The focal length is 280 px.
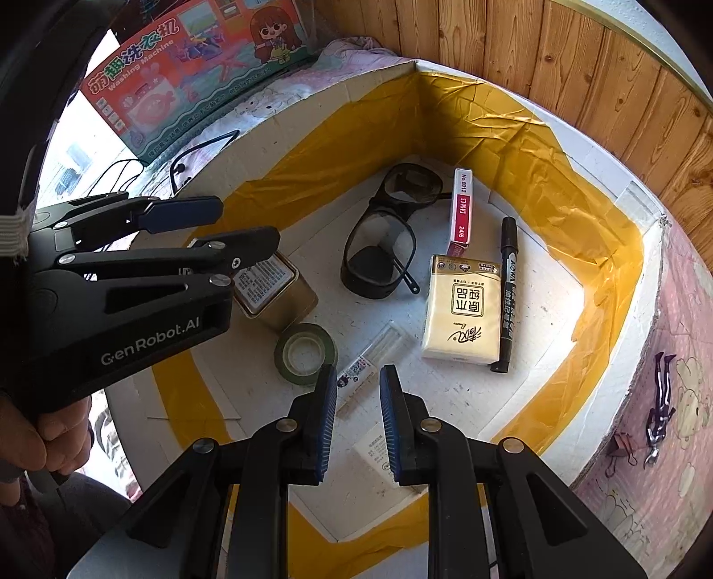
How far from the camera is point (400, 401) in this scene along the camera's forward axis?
0.093 metres

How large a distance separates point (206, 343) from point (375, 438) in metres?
0.169

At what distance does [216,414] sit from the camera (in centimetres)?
17.0

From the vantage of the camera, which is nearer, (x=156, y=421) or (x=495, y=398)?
(x=156, y=421)

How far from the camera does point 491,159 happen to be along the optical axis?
0.611 feet

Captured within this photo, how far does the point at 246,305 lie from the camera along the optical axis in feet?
0.569

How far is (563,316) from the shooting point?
7.15 inches

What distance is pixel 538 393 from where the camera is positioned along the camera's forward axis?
0.457ft

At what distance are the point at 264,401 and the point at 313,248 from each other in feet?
0.448

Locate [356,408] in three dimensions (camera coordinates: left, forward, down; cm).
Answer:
(0.0, 18.7, 7.6)

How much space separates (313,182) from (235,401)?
18.9 centimetres

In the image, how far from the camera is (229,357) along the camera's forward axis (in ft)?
0.705

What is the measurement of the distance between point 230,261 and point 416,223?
0.553ft

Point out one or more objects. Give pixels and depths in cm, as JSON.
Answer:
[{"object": "printed code", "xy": [369, 356], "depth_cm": 19.3}]

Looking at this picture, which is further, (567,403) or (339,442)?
(339,442)

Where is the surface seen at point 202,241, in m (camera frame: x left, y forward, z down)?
(0.061, 0.095, -0.024)

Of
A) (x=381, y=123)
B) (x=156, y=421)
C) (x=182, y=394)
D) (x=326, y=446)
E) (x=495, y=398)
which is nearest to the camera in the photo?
(x=326, y=446)

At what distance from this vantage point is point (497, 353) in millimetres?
162
